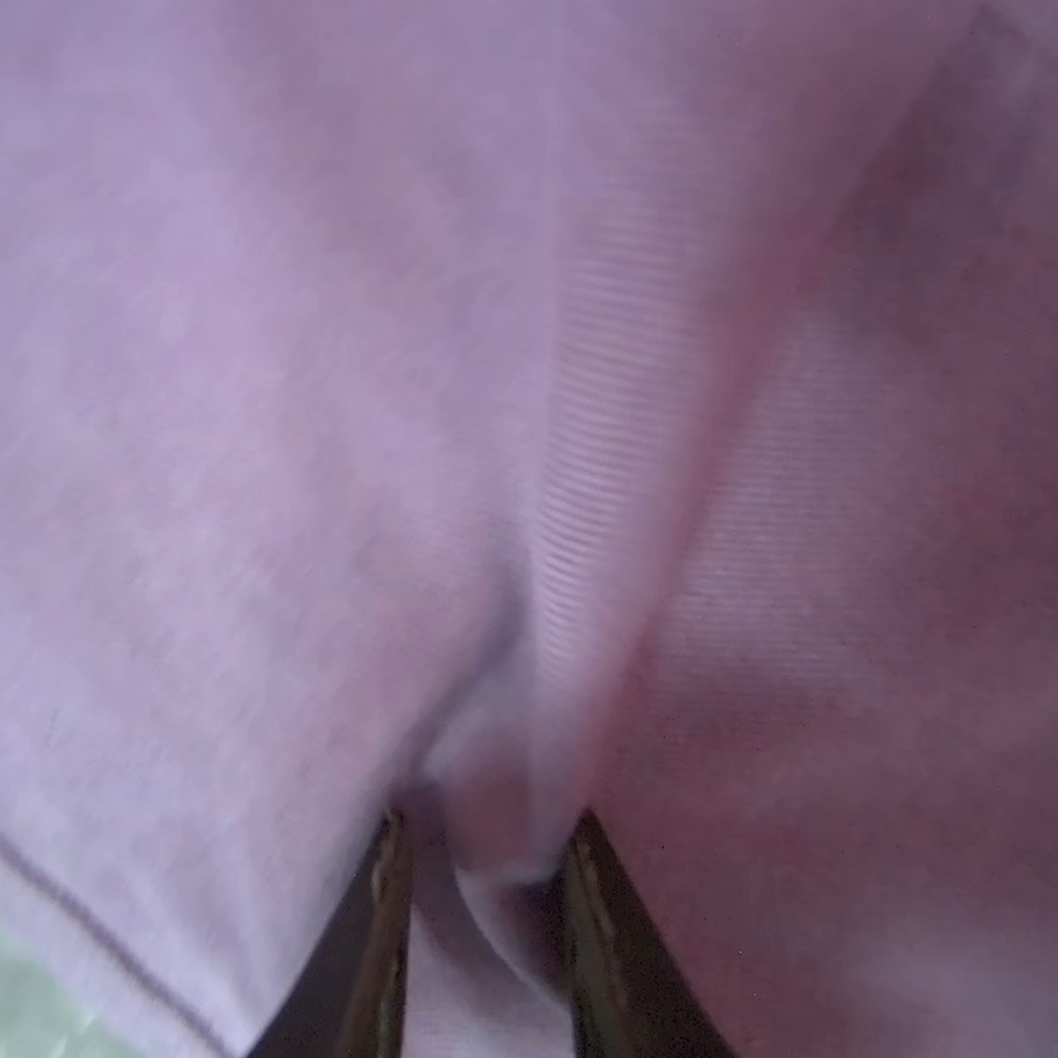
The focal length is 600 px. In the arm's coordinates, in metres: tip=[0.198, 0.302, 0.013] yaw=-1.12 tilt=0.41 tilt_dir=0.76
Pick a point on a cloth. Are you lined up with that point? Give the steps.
Cloth: at (174, 317)
Where the gripper would land: (475, 838)
Gap right in the image ≈ -0.045 m
Gap up in the image ≈ 0.079 m
Image right, in the arm's axes = (cos(yaw), sin(yaw)) = (cos(-1.12), sin(-1.12)) = (0.436, -0.900)
Image up, in the arm's axes = (-sin(yaw), cos(yaw)) = (0.900, 0.436)
Move = gap right × image right + gap up × image up = -0.045 × (0.436, -0.900) + 0.079 × (0.900, 0.436) = (0.051, 0.075) m
Target = tip + move = (0.198, 0.302) + (0.051, 0.075) = (0.249, 0.377) m
Length of the move = √(0.051² + 0.075²) = 0.091 m
Lined up (within 0.02 m)? 0.091 ≥ 0.02, so no
